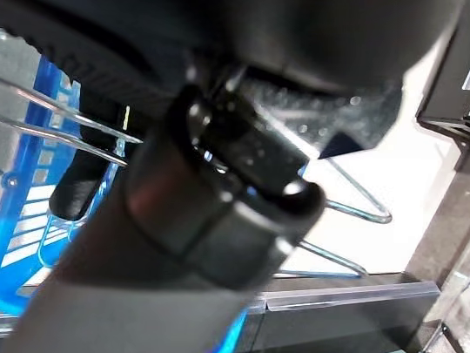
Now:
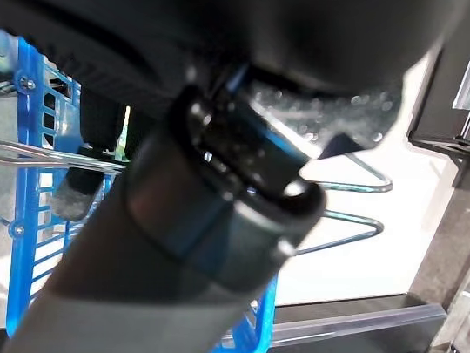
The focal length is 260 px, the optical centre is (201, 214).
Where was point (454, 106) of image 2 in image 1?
[464, 87]
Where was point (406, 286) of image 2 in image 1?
[402, 265]
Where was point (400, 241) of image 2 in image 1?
[401, 221]
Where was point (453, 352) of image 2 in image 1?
[443, 329]
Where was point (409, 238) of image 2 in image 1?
[409, 218]
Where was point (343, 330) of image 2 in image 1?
[342, 300]
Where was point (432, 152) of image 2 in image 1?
[437, 134]
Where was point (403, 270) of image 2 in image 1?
[401, 249]
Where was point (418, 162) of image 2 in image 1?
[424, 143]
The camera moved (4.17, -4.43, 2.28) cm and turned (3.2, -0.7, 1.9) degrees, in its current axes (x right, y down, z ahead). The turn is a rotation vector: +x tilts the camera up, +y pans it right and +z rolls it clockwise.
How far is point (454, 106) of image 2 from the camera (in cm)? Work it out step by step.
In image 1: (464, 87)
Lens distortion: too large to triangulate
Depth ~ 64.6 cm
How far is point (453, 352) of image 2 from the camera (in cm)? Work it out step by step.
In image 1: (443, 329)
Lens distortion: too large to triangulate
Depth ~ 102.1 cm
